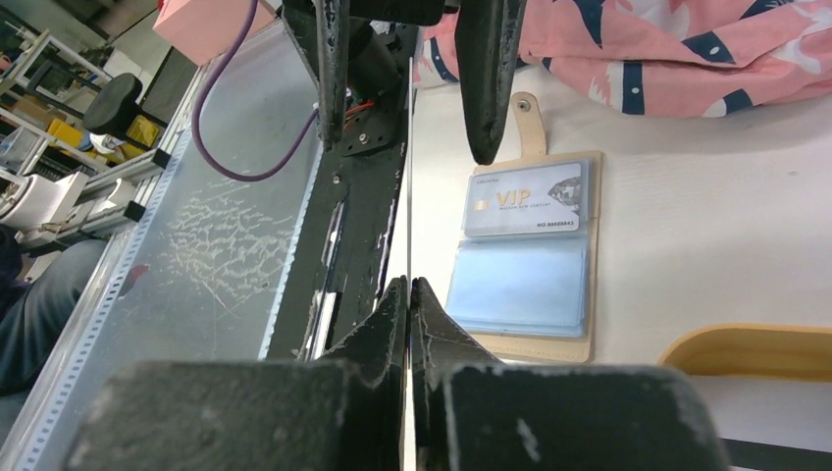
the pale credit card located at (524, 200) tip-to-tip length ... 8.8 centimetres
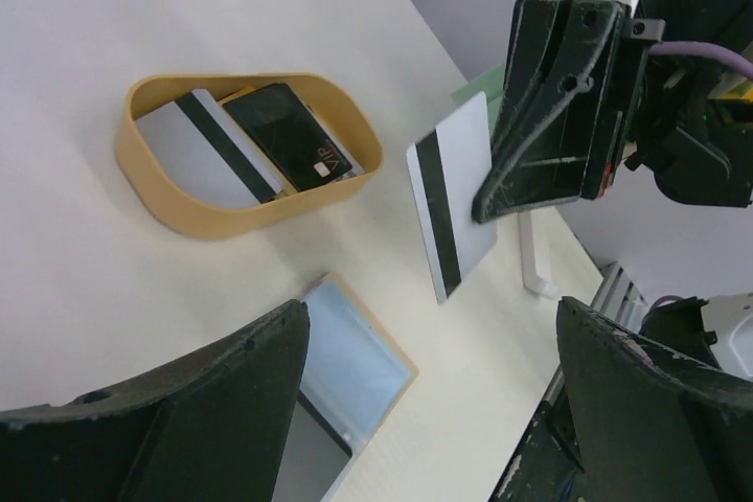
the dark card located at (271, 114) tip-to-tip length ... 8.4 centimetres
